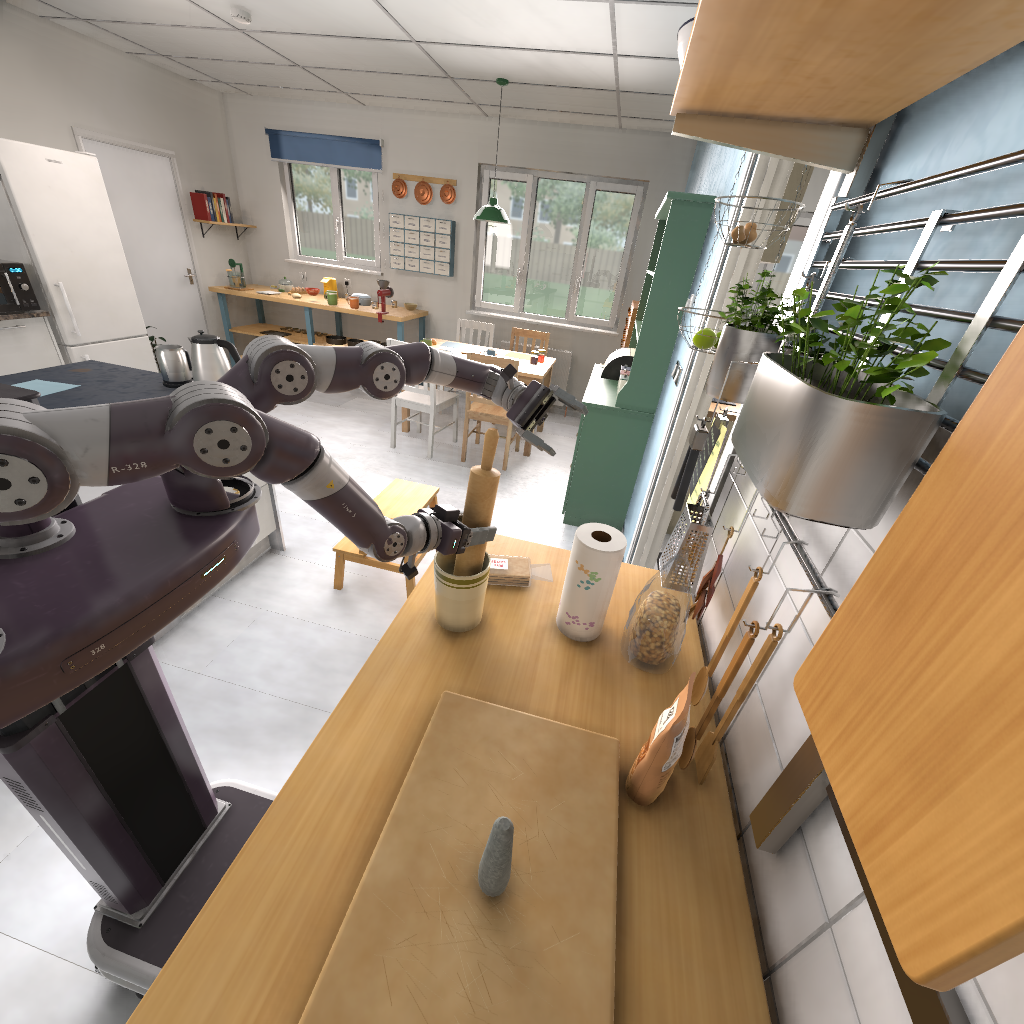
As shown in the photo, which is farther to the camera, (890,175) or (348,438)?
(348,438)

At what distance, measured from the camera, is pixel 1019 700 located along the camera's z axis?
227 mm

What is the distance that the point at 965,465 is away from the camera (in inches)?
11.42

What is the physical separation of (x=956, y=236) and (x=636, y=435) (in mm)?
2264

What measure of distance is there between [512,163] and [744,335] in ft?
15.14

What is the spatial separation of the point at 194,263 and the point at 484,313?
3.02 m

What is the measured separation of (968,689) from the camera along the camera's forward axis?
0.26m

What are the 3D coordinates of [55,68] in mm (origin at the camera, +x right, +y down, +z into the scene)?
(-3345, -3250, 3260)

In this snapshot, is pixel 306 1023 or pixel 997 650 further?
pixel 306 1023

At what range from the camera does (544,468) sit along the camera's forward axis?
3924mm

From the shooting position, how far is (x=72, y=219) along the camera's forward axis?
3.01m

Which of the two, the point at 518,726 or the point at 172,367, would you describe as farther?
the point at 172,367

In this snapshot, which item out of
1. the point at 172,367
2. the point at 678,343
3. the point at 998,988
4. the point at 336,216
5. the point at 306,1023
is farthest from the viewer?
the point at 336,216

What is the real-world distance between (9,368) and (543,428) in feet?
13.44

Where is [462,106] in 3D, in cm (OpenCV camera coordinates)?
(-43.7, -358.1, 392.9)

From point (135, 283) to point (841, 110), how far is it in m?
5.47

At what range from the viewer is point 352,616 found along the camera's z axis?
217.8cm

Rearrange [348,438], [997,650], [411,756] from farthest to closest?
[348,438], [411,756], [997,650]

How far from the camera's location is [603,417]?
2733 millimetres

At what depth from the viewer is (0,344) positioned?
9.330 ft

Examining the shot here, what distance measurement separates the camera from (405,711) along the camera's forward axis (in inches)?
29.67

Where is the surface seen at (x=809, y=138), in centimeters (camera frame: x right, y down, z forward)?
(47.4, -59.5, 70.8)

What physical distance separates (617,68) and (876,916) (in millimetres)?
3877
